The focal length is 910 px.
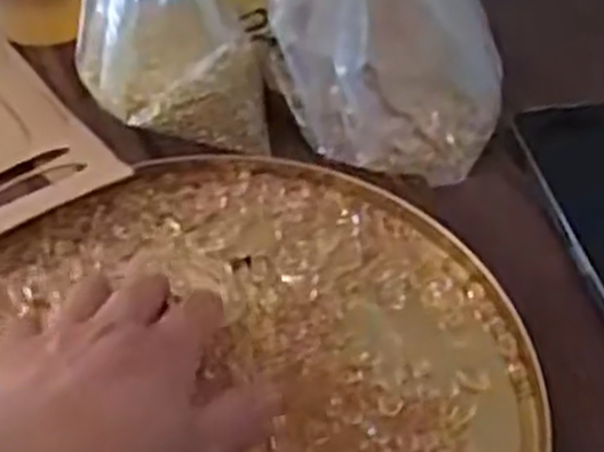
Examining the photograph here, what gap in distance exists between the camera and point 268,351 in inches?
15.72

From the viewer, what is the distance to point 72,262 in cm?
43.8

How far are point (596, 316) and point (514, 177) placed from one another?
0.098 m

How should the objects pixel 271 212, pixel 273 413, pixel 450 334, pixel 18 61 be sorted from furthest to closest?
pixel 18 61 > pixel 271 212 > pixel 450 334 > pixel 273 413

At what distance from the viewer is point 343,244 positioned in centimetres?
45.2

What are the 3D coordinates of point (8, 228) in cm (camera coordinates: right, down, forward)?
(-14.3, 0.1, 44.9)

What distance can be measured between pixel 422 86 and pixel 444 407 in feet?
0.596

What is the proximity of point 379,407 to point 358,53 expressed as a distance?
0.582 feet

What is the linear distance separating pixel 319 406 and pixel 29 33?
30.9 cm

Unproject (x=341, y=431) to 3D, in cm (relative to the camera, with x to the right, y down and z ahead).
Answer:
(1.6, 8.5, 37.5)

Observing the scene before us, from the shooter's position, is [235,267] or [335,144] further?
[335,144]

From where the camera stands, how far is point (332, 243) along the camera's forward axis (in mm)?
449

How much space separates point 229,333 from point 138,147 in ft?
0.469

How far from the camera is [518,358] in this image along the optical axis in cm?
40.9

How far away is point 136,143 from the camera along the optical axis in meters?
0.502

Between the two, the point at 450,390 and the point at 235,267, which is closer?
the point at 450,390

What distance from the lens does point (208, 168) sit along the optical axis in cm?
48.5

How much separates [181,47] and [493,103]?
175 mm

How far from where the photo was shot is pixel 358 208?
0.468m

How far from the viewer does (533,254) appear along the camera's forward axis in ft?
1.470

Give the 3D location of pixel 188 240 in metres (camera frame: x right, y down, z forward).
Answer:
(-0.056, 0.007, 0.451)

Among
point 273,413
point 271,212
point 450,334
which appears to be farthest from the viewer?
point 271,212
